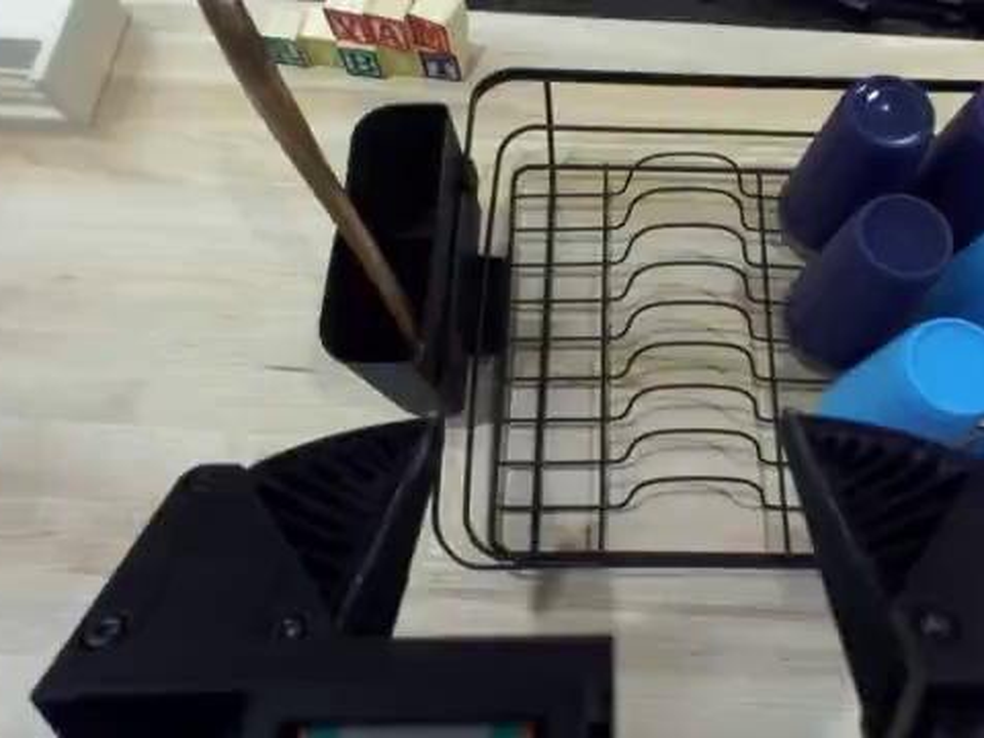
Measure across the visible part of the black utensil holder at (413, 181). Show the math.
True size ~ 16.2 cm
Opposite edges: (393, 401), (446, 106)
Apparent size = sqrt((446 - 393)**2 + (401 - 106)**2) = 300 px
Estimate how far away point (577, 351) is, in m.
0.49
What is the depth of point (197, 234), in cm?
52.5
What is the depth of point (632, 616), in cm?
43.7
